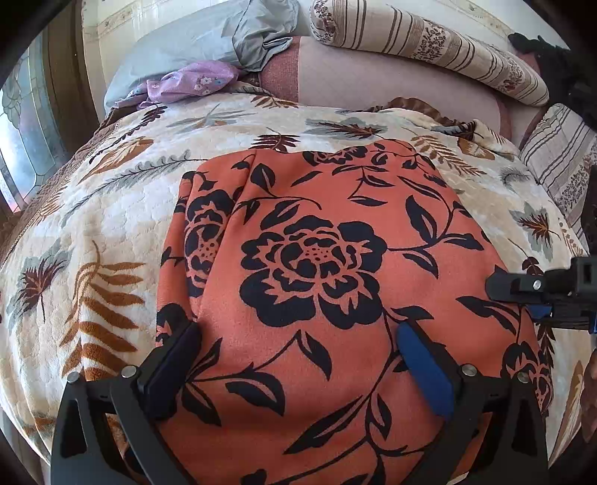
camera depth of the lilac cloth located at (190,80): 0.351 m
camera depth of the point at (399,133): 0.353 m
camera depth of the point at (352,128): 0.343 m
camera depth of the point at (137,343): 0.112 m
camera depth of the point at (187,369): 0.080 m
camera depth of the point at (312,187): 0.152 m
